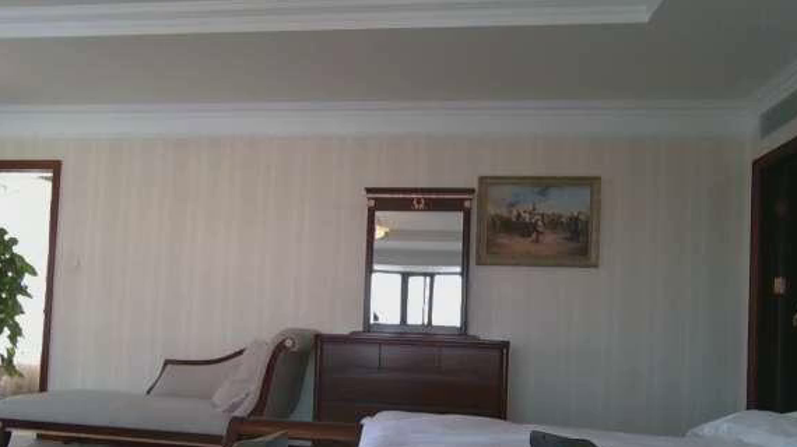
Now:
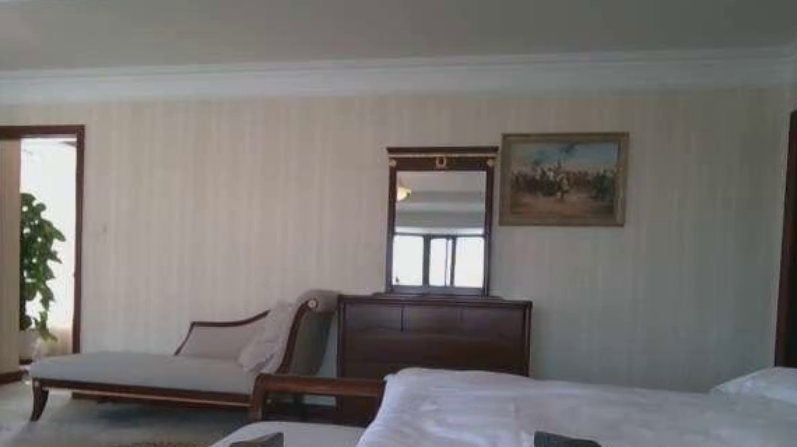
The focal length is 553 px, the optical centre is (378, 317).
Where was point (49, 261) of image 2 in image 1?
[19, 296]
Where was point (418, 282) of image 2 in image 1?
[396, 321]
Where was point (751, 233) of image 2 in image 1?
[720, 276]
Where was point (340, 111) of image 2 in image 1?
[319, 151]
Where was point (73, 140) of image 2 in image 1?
[49, 175]
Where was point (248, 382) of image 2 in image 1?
[221, 422]
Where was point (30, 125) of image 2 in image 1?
[4, 159]
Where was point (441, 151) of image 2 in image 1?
[419, 192]
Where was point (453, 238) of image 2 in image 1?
[431, 276]
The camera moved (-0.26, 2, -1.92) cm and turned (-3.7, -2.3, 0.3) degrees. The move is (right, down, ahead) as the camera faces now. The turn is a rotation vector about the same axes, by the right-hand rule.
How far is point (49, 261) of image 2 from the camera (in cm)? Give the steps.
Match in image 1: (19, 296)
Lens distortion: small
With the camera's turn undone = (19, 296) rotated by (3.7, 2.3, -0.3) degrees = (48, 263)
Disparity in y = 263 - 261 = 2 px, too small to triangulate
Depth by eye ≈ 481.0 cm
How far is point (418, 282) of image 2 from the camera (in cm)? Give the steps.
Match in image 1: (396, 321)
Lens distortion: small
With the camera's turn undone = (396, 321) rotated by (3.7, 2.3, -0.3) degrees = (418, 285)
Disparity in y = 285 - 282 = 3 px, too small to triangulate
Depth by eye ≈ 370.4 cm
